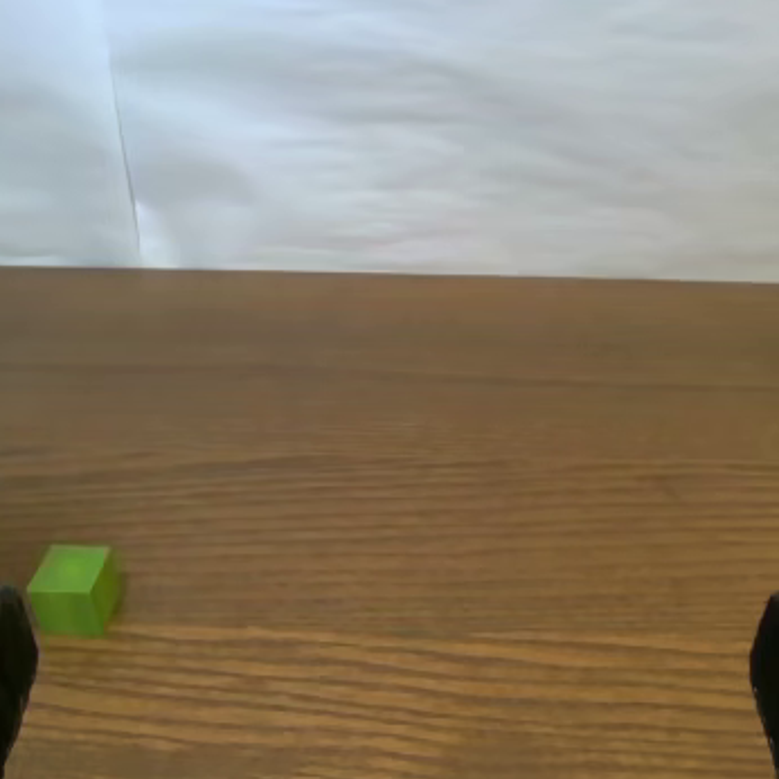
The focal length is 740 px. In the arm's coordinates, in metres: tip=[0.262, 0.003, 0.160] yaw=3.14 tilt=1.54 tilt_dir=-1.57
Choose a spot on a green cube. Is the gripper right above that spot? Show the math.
Green cube: pixel (75, 588)
Spot straight below the gripper: below the picture
Gap right in the picture ≈ -0.130 m
Gap up in the picture ≈ 0.150 m
Picture right, in the arm's axes = (cos(yaw), sin(yaw)) = (cos(3.14), sin(3.14)) = (-1.000, 0.002)
Picture up, in the arm's axes = (-sin(yaw), cos(yaw)) = (-0.002, -1.000)
Move = gap right × picture right + gap up × picture up = -0.130 × (-1.000, 0.002) + 0.150 × (-0.002, -1.000) = (0.130, -0.150) m
New position = tip + move = (0.262, 0.003) + (0.130, -0.150) = (0.392, -0.147) m
Length of the move = √(0.130² + (-0.150)²) = 0.198 m
Lined up (within 0.02 m)? 0.198 ≥ 0.02, so no
